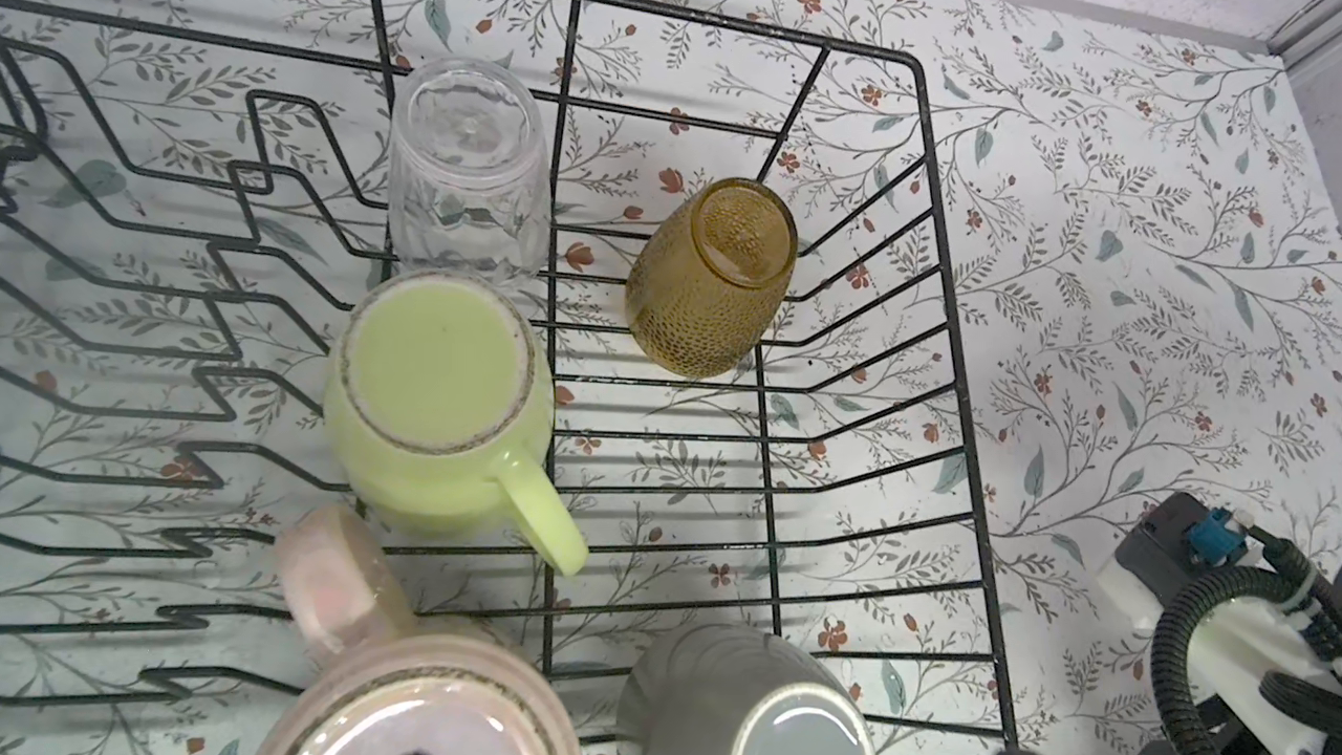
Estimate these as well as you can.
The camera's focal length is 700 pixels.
Tap the amber tumbler on its side farthest from the yellow-green mug @ (x=441, y=401). Does it scoot left or right as the camera sees it?
left

Turn the picture upside down. Is the yellow-green mug @ (x=441, y=401) now to the left or right of the grey mug @ (x=759, y=750)?
right

Does a band rising from the image's bottom edge touch the grey mug @ (x=759, y=750) before it touches the yellow-green mug @ (x=441, y=401)?
yes

